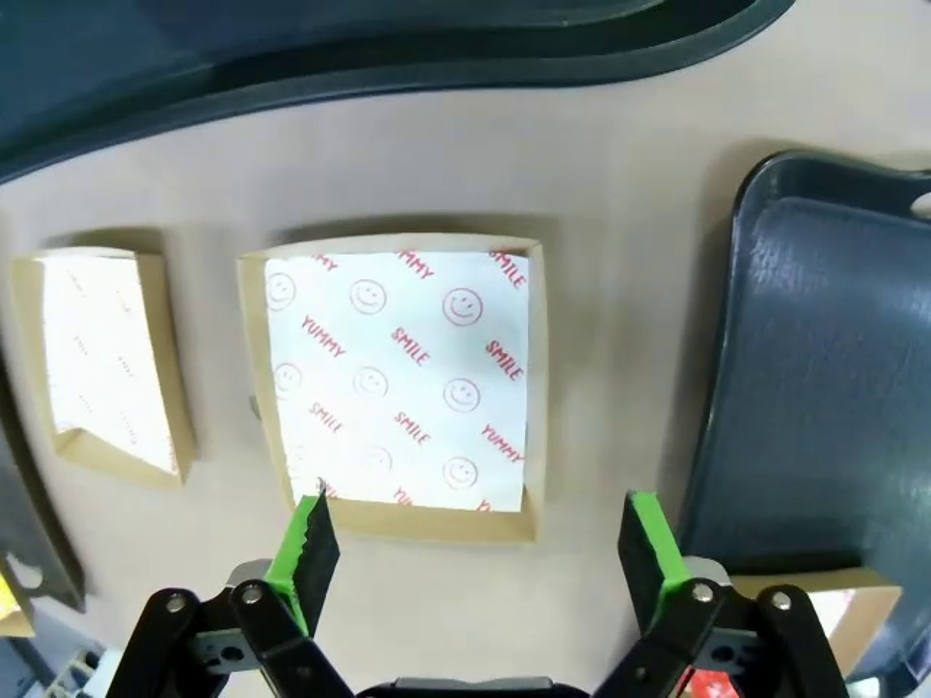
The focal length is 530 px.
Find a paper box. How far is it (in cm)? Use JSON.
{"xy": [399, 355], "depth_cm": 25.0}
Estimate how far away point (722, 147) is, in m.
0.192
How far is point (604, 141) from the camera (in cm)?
20.1
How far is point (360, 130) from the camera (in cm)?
21.4
